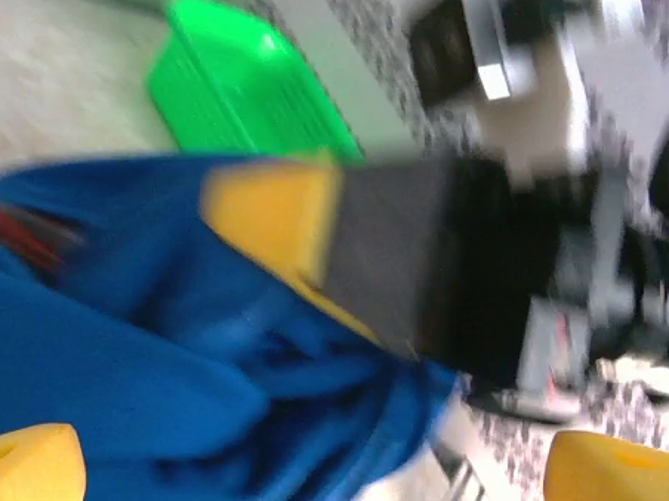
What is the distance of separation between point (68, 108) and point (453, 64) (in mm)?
456

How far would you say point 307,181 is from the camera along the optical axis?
0.15 m

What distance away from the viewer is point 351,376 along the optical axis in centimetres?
19.0

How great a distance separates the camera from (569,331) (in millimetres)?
151

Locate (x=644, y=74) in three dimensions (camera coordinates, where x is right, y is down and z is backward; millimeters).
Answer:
(332, -189, -633)

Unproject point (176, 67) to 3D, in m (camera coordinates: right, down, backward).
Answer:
(-0.166, -0.193, -0.602)

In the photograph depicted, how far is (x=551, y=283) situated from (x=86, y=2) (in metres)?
0.67

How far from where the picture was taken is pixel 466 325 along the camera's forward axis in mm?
166

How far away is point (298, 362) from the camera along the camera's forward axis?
187 mm

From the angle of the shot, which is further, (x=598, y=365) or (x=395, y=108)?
(x=395, y=108)

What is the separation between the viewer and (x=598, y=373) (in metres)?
0.19

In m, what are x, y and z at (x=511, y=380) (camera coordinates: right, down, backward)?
(0.044, 0.032, -0.147)

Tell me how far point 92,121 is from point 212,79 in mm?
124

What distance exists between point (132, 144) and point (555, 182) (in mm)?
510

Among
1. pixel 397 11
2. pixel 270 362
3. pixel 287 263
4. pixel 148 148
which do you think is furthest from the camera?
pixel 397 11

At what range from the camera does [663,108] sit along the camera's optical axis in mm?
630

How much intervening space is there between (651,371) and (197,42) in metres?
0.62

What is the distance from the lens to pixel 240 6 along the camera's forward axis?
831mm

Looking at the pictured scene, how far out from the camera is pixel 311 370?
0.19 m

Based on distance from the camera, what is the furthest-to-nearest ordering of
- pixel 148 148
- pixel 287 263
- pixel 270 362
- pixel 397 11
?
pixel 397 11 → pixel 148 148 → pixel 270 362 → pixel 287 263

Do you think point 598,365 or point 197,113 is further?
point 197,113

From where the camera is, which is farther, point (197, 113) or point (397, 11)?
point (397, 11)

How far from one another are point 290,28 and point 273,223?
726 mm
